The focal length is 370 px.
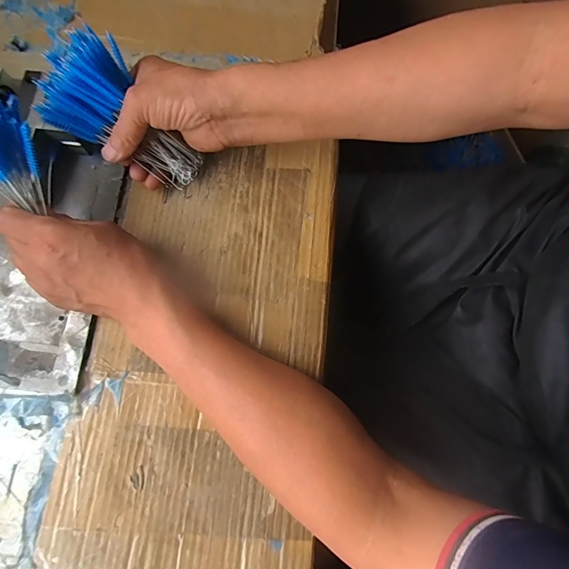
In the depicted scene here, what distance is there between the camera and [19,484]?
1.038 ft

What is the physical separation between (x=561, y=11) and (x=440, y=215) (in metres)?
0.208

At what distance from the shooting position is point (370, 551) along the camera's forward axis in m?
0.238

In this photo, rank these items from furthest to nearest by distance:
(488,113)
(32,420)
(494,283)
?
(494,283), (32,420), (488,113)

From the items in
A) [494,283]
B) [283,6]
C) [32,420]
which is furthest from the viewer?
[283,6]

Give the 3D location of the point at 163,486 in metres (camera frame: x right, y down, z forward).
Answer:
(-0.101, 0.170, 0.314)

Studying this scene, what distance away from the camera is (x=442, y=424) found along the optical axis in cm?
41.4

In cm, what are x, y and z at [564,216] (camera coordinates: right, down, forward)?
(29.6, -7.2, 39.5)

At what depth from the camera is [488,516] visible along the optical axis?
0.745 feet

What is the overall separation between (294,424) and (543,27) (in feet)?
1.023

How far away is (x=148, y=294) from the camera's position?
299 mm

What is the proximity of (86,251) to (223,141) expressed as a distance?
14.7 cm

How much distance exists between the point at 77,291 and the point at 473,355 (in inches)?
15.28

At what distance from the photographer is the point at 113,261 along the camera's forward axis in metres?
0.294

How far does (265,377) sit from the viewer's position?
11.29 inches

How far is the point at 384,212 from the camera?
0.438 metres

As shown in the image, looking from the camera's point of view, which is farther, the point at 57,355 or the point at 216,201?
the point at 216,201

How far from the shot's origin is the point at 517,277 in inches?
15.73

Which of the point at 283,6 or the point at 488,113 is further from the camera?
the point at 283,6

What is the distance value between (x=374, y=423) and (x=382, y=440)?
20 millimetres

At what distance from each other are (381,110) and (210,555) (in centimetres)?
38.0

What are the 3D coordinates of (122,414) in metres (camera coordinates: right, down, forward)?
(-0.141, 0.113, 0.326)

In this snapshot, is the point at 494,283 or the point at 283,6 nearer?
the point at 494,283
